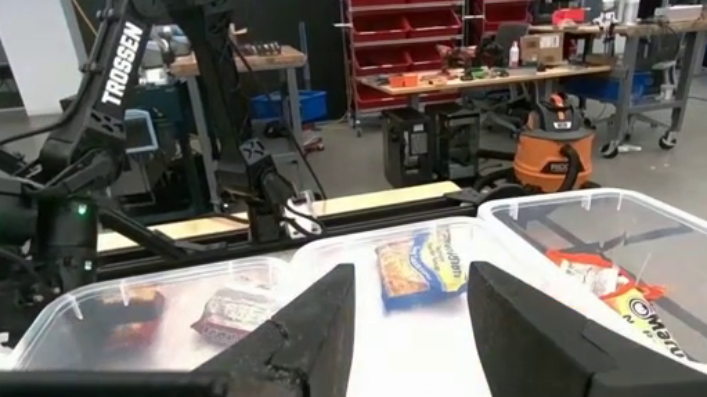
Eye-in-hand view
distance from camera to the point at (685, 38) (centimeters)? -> 321.0 cm
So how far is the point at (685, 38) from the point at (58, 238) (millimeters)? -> 4086 mm
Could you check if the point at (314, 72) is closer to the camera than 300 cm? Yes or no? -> no
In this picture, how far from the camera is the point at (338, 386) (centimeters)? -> 8.0 cm
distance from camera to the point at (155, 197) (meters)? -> 2.775 m
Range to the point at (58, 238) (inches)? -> 17.1 in
